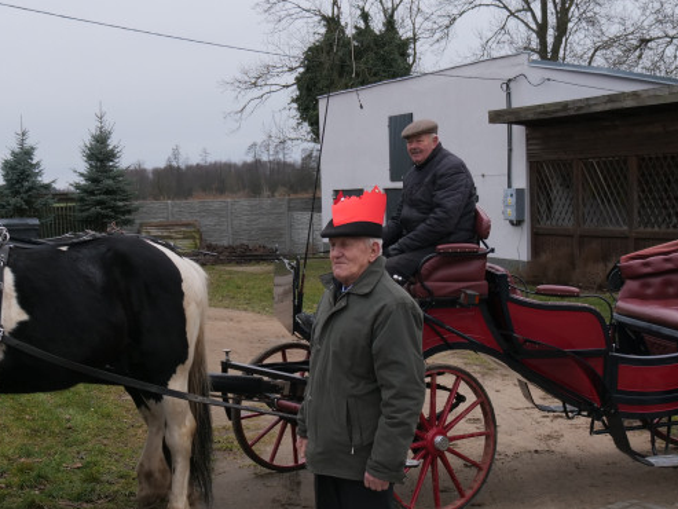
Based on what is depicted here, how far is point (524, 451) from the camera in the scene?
24.2 feet

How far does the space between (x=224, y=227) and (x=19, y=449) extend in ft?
87.5

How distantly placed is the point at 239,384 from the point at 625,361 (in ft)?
7.64

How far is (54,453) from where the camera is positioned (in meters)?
7.19

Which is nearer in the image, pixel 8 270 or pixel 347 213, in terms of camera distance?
pixel 347 213

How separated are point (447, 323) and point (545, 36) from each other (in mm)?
30195

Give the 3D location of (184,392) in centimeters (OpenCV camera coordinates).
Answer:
(-88, 79, 547)

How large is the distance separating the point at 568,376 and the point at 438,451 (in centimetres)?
96

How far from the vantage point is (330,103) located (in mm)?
26853

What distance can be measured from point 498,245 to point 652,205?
4.64m

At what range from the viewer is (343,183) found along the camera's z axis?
26.8 m

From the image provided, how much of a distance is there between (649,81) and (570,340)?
1686 cm

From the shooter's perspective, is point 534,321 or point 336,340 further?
point 534,321

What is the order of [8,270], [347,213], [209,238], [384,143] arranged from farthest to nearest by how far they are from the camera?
[209,238]
[384,143]
[8,270]
[347,213]

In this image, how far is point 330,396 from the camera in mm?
3752

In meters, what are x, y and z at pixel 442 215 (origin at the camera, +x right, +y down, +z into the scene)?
(0.60, -0.23, 5.72)

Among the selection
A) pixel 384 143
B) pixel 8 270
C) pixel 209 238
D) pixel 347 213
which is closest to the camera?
pixel 347 213

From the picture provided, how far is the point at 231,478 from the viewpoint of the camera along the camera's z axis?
6.79m

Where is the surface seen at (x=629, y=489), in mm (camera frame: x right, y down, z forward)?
(1901, 1543, 6431)

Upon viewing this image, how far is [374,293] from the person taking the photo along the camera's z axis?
3713 millimetres

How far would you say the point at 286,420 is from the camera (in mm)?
6022

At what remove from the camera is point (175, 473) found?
5.49 m
